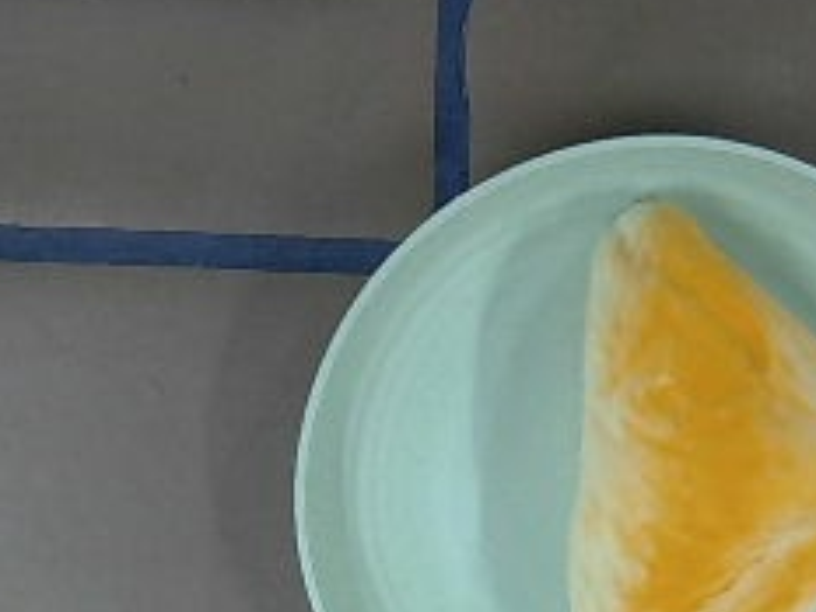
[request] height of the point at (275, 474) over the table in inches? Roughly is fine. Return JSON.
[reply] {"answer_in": 0}
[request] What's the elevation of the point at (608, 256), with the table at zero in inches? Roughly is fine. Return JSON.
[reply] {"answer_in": 1}
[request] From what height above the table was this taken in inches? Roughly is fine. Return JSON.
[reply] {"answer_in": 18}
